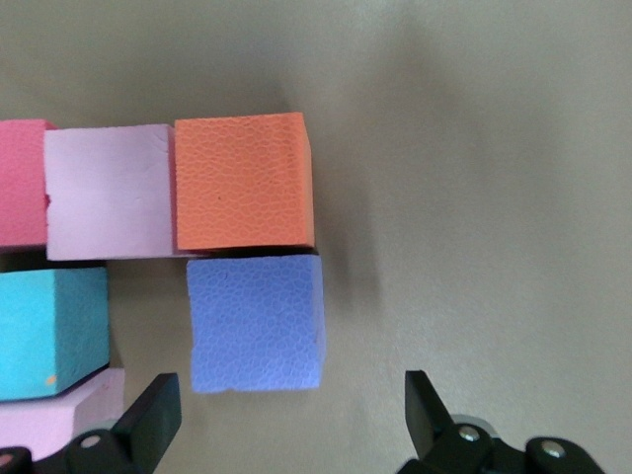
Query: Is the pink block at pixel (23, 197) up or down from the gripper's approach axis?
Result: up
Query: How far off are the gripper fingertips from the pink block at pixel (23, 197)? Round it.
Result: 15 centimetres
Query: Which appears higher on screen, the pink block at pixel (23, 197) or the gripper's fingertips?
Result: the pink block at pixel (23, 197)
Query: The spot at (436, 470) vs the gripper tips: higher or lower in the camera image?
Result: lower
